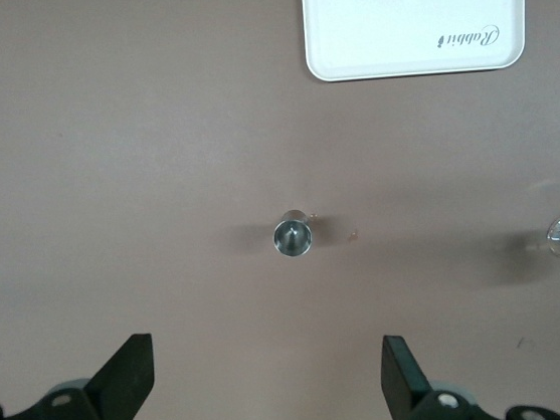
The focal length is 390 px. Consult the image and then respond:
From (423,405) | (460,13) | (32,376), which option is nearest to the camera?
(423,405)

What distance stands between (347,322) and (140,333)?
1.092 ft

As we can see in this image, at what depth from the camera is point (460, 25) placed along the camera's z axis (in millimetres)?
542

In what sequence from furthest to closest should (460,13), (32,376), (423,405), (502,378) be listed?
1. (32,376)
2. (502,378)
3. (460,13)
4. (423,405)

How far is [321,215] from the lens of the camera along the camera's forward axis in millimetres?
591

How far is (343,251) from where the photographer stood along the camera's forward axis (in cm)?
59.6

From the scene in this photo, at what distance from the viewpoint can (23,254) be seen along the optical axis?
2.056 feet

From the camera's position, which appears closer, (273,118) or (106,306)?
(273,118)

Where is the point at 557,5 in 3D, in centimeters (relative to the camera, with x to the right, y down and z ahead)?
(39.0, -28.8, 53.3)

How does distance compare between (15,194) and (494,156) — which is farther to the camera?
(15,194)

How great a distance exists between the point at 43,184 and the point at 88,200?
0.074 metres

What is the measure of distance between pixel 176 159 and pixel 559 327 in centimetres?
64.7

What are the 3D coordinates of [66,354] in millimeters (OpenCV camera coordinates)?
(-350, 237, 645)

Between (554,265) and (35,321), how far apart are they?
0.825m

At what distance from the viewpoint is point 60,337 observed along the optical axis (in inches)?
25.24

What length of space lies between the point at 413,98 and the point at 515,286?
1.077 feet

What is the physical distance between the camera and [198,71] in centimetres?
57.5

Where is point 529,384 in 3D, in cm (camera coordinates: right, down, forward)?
(39.8, 27.9, 60.4)

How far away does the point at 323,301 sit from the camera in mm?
608

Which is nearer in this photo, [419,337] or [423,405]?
[423,405]

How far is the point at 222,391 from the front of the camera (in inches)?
25.08

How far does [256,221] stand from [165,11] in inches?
13.16

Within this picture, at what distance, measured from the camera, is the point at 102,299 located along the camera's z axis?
62.9 centimetres
